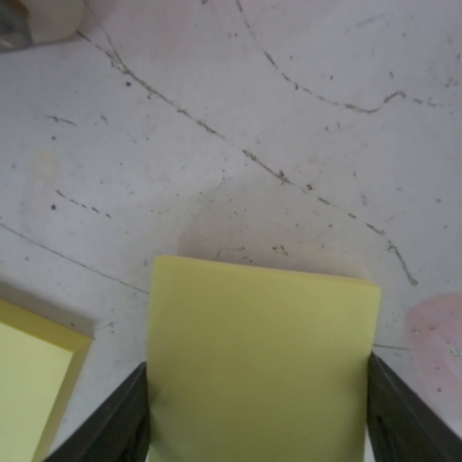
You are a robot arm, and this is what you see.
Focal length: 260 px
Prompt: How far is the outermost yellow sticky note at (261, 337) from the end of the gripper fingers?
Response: 0.9 in.

